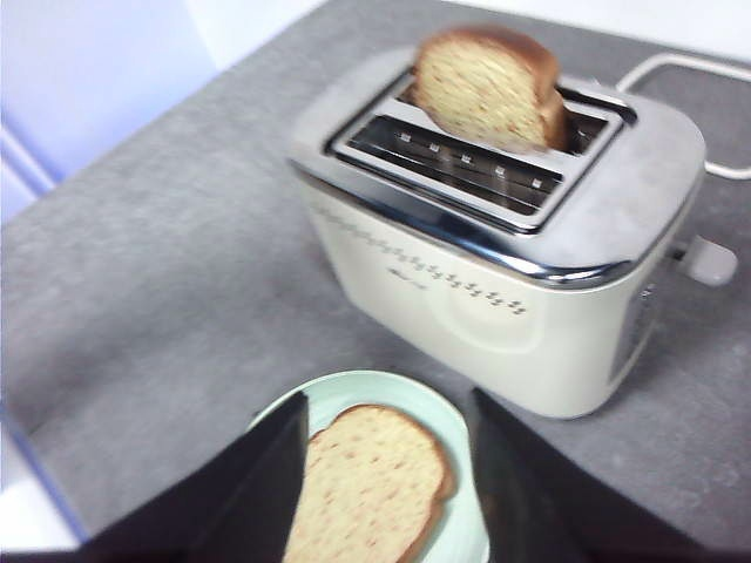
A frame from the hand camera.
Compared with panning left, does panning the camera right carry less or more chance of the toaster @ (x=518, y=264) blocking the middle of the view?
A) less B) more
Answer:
B) more
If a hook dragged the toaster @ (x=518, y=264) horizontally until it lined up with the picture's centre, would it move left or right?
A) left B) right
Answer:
A) left
